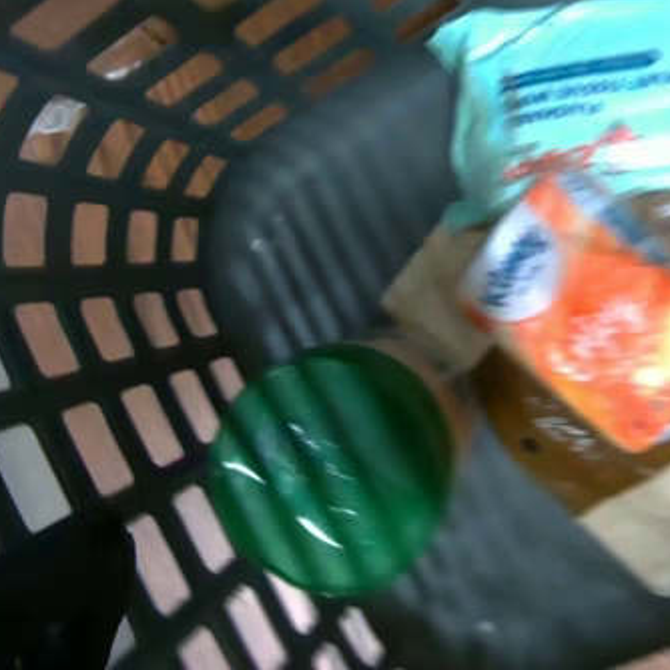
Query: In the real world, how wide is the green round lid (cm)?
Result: Roughly 6.4 cm.
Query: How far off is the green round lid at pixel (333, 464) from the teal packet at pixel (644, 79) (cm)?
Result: Roughly 14.4 cm.
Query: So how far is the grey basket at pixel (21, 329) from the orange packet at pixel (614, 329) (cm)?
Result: Roughly 15.9 cm.
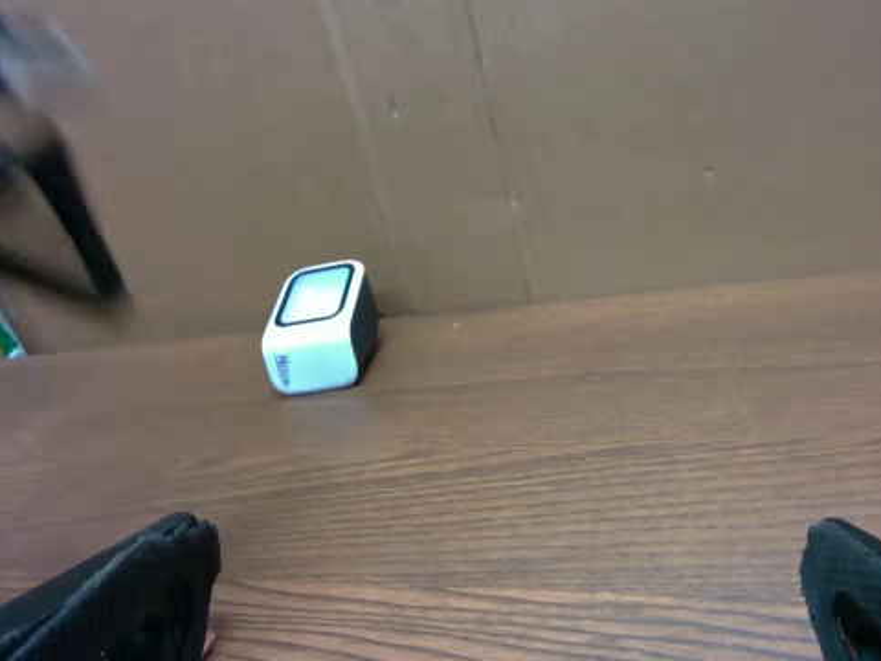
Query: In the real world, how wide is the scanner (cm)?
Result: Roughly 11.7 cm.
